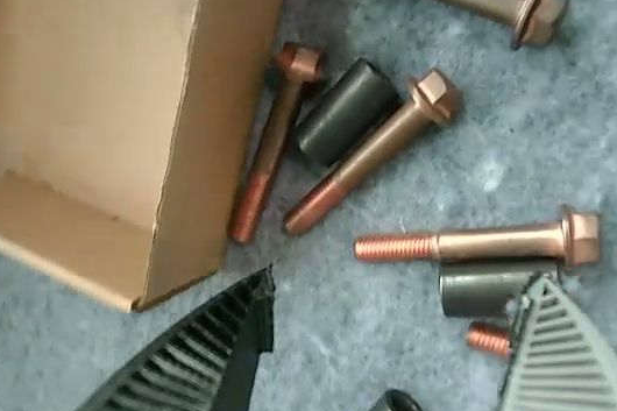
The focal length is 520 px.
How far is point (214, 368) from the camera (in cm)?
9.6
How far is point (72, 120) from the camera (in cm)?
22.8
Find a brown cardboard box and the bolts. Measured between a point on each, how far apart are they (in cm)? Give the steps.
Brown cardboard box: at (201, 133), depth ≈ 16.4 cm
Bolts: at (476, 242), depth ≈ 16.3 cm
Offset in the image plane ≈ 9.2 cm
Depth offset = 16.4 - 16.3 = 0.1 cm
Distance = √(offset in the image plane² + depth offset²) = √(9.2² + 0.1²) = 9.2 cm
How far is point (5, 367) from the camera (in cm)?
27.2
